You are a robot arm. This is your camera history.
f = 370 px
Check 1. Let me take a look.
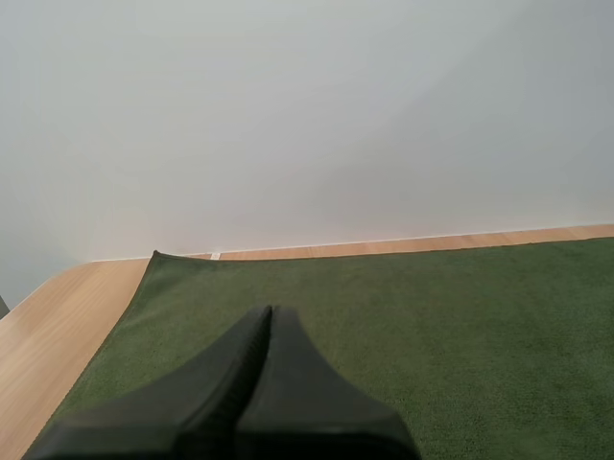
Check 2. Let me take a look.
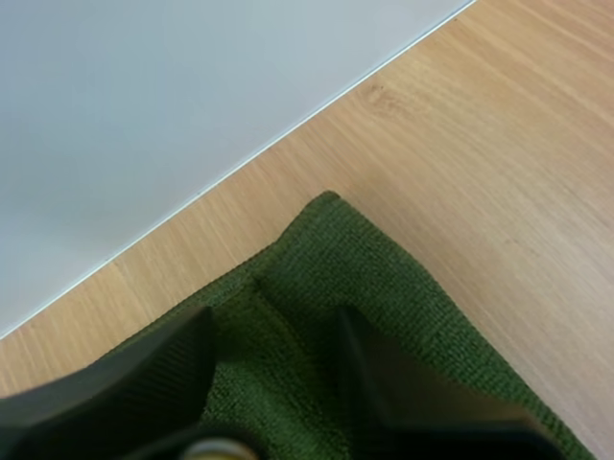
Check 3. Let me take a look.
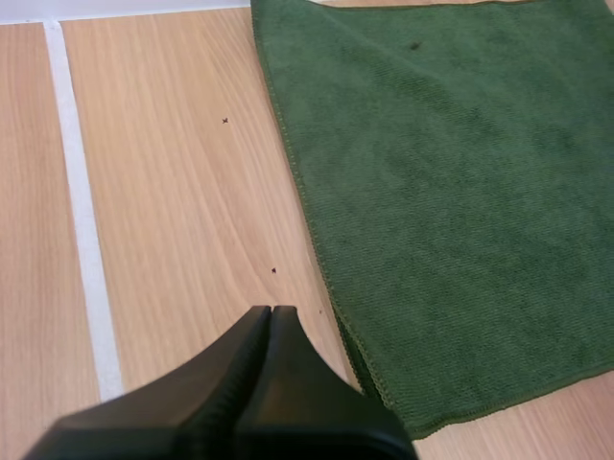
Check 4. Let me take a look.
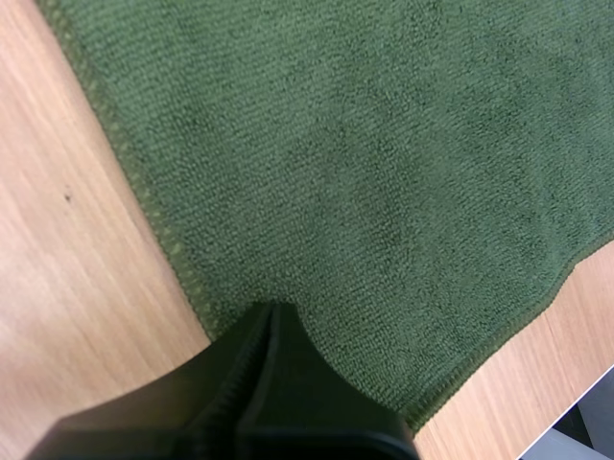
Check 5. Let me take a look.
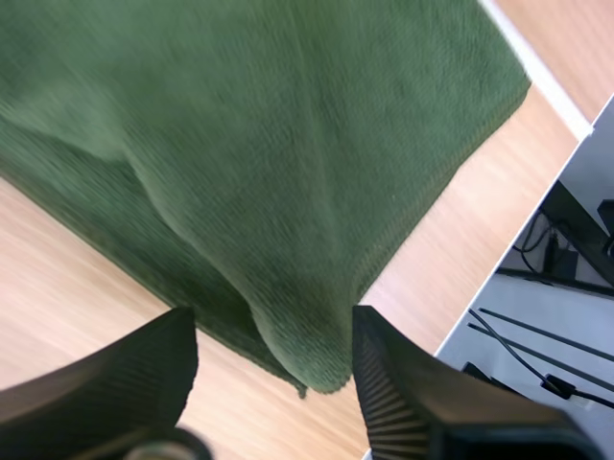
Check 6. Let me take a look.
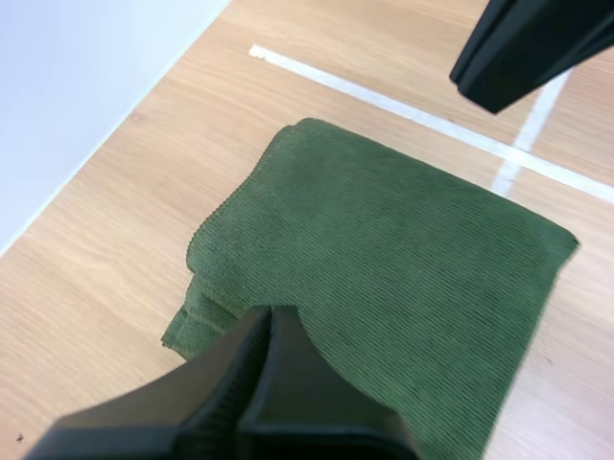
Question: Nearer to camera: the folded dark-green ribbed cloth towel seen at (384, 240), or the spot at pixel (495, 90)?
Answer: Measured from the camera, the closer of the folded dark-green ribbed cloth towel seen at (384, 240) and the spot at pixel (495, 90) is the spot at pixel (495, 90).

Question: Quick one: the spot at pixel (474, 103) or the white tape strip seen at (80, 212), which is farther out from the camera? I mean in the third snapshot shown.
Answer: Of the white tape strip seen at (80, 212) and the spot at pixel (474, 103), the one farther from the camera is the spot at pixel (474, 103).

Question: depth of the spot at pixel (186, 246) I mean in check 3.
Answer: The spot at pixel (186, 246) appears at a camera distance of 23.8 centimeters.

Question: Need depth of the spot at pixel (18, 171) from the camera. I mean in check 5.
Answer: The range from the camera to the spot at pixel (18, 171) is 15.3 centimeters.

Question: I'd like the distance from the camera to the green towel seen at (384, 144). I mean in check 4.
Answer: The green towel seen at (384, 144) is at a depth of 13.0 centimeters.

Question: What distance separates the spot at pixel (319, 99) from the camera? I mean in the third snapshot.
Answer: The distance between the lens and the spot at pixel (319, 99) is 29.8 centimeters.

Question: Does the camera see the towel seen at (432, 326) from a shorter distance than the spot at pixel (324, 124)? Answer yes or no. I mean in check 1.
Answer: Yes

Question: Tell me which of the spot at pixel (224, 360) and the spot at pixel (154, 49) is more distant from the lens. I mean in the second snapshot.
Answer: Of the spot at pixel (224, 360) and the spot at pixel (154, 49), the one with the larger depth is the spot at pixel (224, 360).

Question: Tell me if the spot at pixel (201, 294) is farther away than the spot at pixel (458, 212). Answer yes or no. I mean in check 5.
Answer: No

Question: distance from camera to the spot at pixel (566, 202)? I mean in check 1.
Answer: The spot at pixel (566, 202) has a depth from the camera of 47.5 centimeters.

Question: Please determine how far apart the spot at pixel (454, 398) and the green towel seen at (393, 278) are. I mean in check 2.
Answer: A straight line from the spot at pixel (454, 398) to the green towel seen at (393, 278) would be 5.3 centimeters long.

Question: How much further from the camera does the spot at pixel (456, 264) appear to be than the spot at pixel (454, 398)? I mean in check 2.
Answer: The distance from the camera to the spot at pixel (456, 264) exceeds that to the spot at pixel (454, 398) by 6.2 centimeters.

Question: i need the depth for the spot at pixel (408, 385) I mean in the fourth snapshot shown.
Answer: Looking through the camera, the spot at pixel (408, 385) is about 13.6 centimeters away.

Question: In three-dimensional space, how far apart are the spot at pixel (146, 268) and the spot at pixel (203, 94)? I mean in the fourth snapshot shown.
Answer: The distance separating the spot at pixel (146, 268) and the spot at pixel (203, 94) is roughly 5.2 centimeters.

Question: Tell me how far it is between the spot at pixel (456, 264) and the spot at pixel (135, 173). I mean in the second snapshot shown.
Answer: The spot at pixel (456, 264) and the spot at pixel (135, 173) are 11.4 centimeters apart.

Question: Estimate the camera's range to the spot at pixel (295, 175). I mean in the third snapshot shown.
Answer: Relative to the camera, the spot at pixel (295, 175) sits at a depth of 26.7 centimeters.

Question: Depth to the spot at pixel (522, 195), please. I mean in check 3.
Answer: The spot at pixel (522, 195) appears at a camera distance of 29.7 centimeters.

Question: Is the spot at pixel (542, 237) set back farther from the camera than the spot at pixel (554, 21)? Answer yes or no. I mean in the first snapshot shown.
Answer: Yes

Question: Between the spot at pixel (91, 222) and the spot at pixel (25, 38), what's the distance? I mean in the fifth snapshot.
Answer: The distance separating the spot at pixel (91, 222) and the spot at pixel (25, 38) is roughly 7.8 centimeters.

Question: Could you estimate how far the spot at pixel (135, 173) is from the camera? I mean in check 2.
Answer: By my estimate, the spot at pixel (135, 173) is 12.7 centimeters from the camera.

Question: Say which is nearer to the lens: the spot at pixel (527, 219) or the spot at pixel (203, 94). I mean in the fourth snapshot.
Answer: The spot at pixel (527, 219) and the spot at pixel (203, 94) differ in depth, and the closer of them is the spot at pixel (203, 94).

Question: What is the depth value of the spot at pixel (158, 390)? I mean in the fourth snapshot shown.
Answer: The estimated depth of the spot at pixel (158, 390) from the camera is 6.6 centimeters.

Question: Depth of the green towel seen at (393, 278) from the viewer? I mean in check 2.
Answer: Along the camera's viewing axis, the green towel seen at (393, 278) is 11.6 centimeters out.

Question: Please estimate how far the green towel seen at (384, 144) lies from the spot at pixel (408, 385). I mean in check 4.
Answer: The direct distance between the green towel seen at (384, 144) and the spot at pixel (408, 385) works out to 8.8 centimeters.

